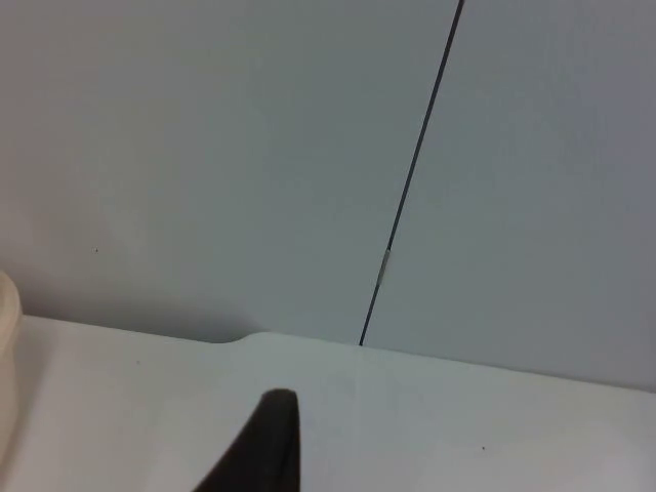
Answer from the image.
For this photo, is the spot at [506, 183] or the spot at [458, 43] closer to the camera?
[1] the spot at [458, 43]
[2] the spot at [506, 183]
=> 1
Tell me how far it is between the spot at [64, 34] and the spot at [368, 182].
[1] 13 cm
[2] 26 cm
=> 2
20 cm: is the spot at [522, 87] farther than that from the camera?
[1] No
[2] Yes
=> 2
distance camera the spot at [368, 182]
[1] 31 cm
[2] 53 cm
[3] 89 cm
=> 2
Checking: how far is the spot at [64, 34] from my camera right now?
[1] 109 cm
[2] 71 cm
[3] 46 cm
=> 3
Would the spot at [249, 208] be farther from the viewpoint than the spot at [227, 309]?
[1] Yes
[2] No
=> 2
